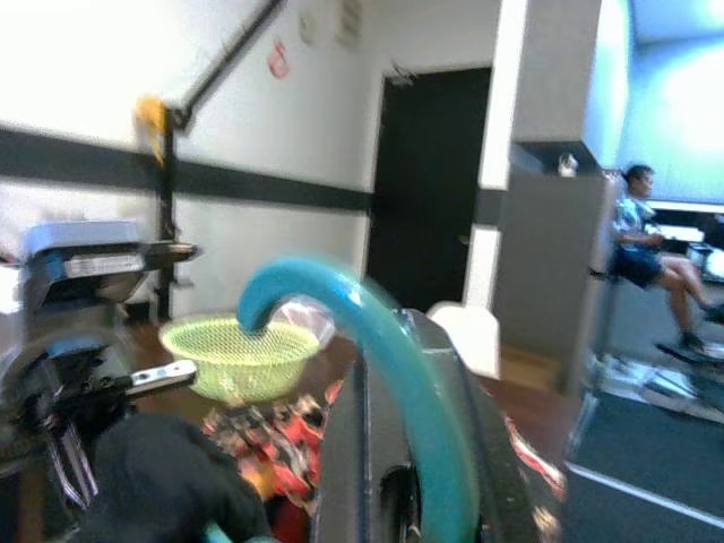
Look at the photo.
In this photo, of the surface at <115, 341> and the surface at <239, 449>, the one closer to the camera is the surface at <115, 341>.
The depth of the surface at <416, 465> is 6.3 centimetres.
Of the surface at <105, 286> and the surface at <318, 324>, the more remote from the camera is the surface at <318, 324>.
